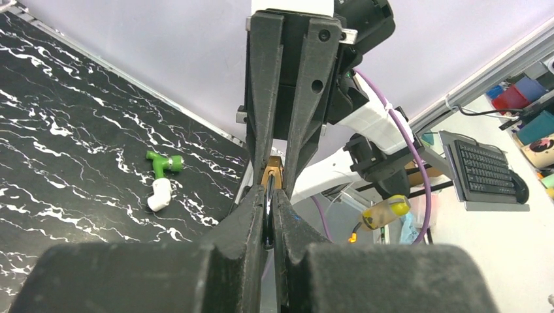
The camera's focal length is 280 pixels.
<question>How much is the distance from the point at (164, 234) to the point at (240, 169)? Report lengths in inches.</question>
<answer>Going straight from the point at (164, 234) to the point at (240, 169) covers 11.3 inches.</answer>
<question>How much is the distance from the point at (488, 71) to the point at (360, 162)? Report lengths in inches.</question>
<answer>Going straight from the point at (488, 71) to the point at (360, 162) covers 14.4 inches.</answer>
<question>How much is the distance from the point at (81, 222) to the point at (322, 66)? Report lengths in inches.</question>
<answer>Going straight from the point at (81, 222) to the point at (322, 66) covers 21.8 inches.</answer>
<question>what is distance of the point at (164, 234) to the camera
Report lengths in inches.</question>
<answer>The point at (164, 234) sits 23.7 inches from the camera.</answer>
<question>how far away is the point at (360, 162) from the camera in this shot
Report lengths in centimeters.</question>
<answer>The z-distance from the camera to the point at (360, 162) is 54.1 centimeters.</answer>
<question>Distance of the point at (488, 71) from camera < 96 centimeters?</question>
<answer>Yes</answer>
